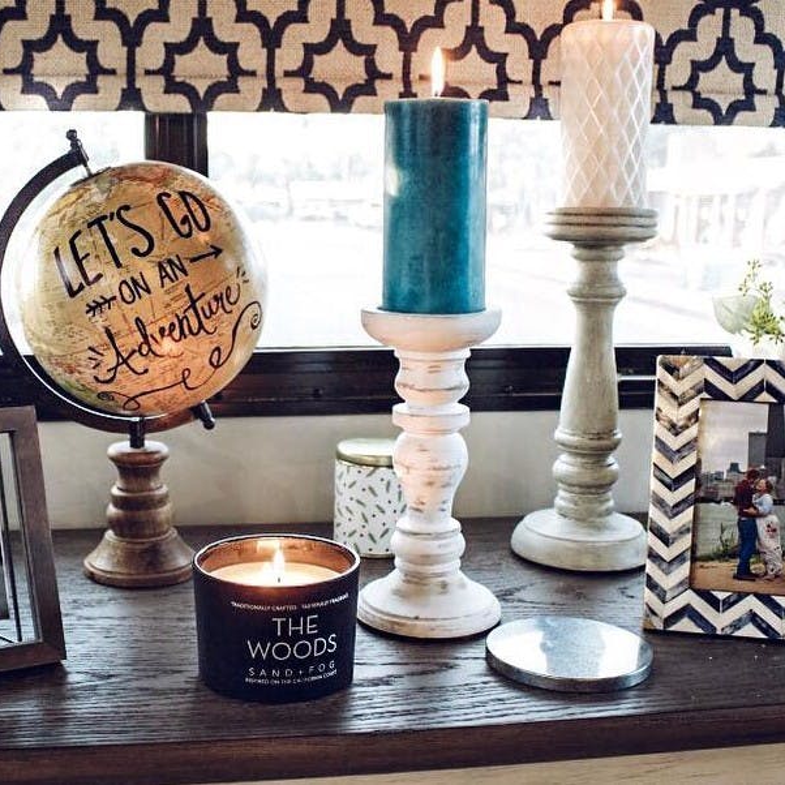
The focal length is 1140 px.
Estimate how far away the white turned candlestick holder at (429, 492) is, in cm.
108.9
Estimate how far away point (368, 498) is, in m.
1.319
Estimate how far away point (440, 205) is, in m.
1.022
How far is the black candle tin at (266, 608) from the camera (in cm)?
95.0
